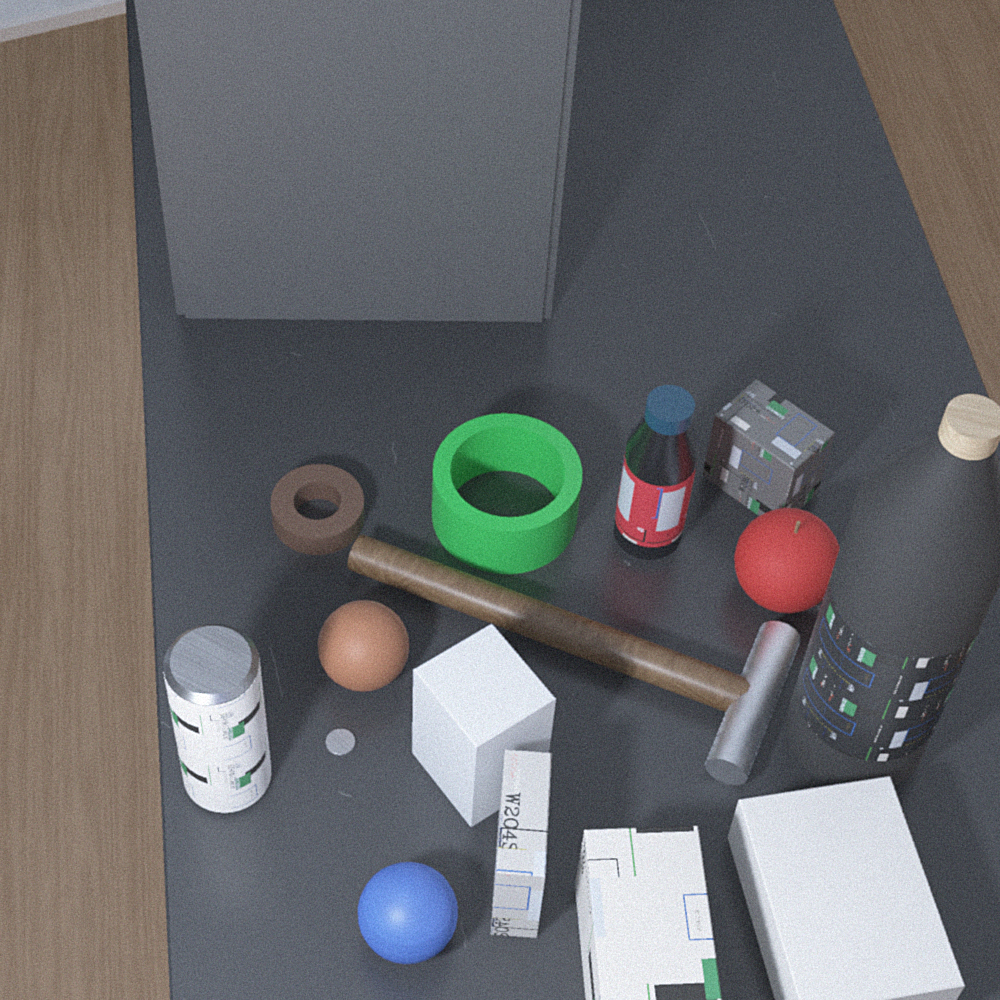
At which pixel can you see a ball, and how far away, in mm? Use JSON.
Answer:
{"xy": [407, 912], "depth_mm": 1047}

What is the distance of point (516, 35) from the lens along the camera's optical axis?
1.18m

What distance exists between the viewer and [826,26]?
1.61 m

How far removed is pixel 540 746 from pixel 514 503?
223 millimetres

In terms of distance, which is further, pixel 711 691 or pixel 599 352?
pixel 599 352

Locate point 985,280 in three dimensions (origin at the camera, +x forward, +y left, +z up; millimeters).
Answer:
(2717, -698, 316)

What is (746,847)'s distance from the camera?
43.41 inches

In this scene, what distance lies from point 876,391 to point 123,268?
1.54 m

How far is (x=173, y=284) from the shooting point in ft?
4.45

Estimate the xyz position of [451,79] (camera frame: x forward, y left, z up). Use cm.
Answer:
(120.7, 3.1, 26.9)

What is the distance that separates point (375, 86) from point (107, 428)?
1.36 meters

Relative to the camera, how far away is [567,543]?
1.27 meters

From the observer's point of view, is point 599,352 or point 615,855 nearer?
point 615,855

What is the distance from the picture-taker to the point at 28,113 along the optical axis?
2840mm

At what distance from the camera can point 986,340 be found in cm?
264.6

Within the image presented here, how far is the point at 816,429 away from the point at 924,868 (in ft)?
0.97

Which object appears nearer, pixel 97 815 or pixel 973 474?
pixel 973 474

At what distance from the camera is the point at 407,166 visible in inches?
49.83
